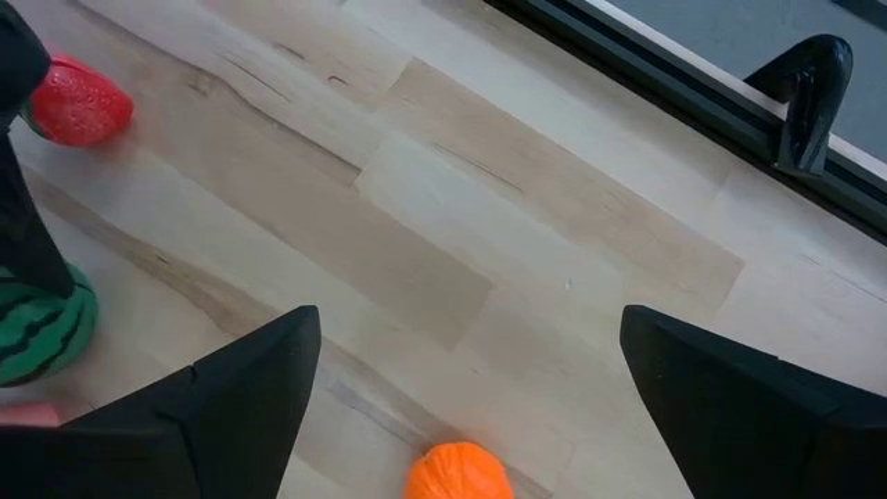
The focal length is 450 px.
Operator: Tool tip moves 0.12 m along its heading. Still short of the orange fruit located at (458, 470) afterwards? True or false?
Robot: false
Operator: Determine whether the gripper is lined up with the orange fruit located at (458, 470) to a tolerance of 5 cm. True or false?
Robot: false
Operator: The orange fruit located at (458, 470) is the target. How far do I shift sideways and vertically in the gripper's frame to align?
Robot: left by 0.004 m, down by 0.111 m
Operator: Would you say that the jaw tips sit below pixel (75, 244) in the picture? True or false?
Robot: true
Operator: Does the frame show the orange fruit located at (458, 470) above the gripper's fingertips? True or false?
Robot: false
